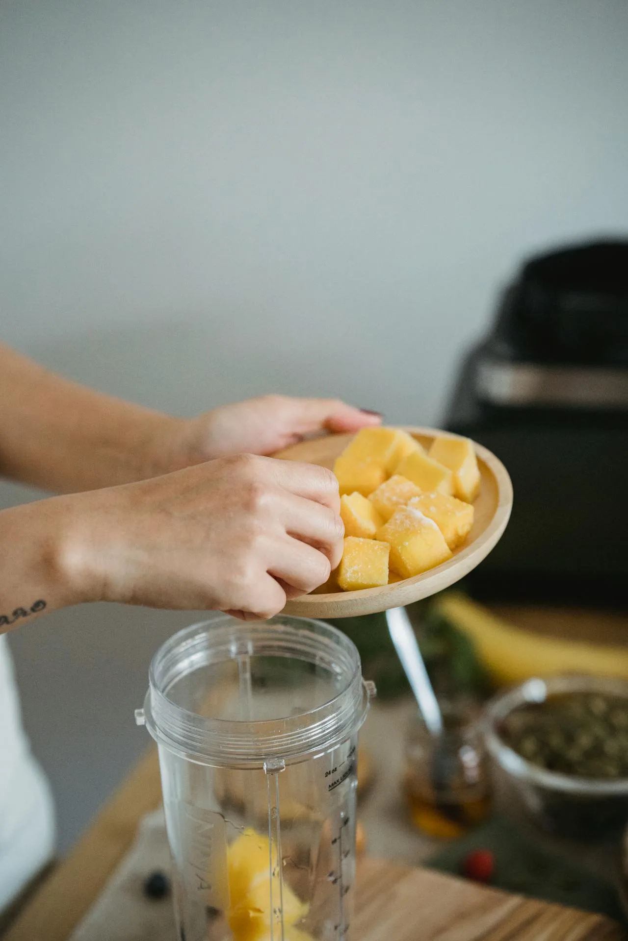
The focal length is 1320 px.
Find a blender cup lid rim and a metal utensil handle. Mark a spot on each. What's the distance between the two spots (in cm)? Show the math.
Blender cup lid rim: pixel (267, 730), depth ≈ 62.8 cm
Metal utensil handle: pixel (414, 667), depth ≈ 95.9 cm
Gap across the image ≈ 9.8 cm
Depth gap = 95.9 - 62.8 = 33.1 cm
Straight-line distance = √(gap across the image² + depth gap²) = √(9.8² + 33.1²) = 34.5 cm
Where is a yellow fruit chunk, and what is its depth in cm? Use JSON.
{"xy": [413, 542], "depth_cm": 66.2}
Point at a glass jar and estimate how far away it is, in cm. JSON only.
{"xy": [447, 774], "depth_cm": 92.6}
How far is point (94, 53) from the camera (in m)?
1.216
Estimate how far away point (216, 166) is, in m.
1.285
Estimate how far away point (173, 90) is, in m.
1.239
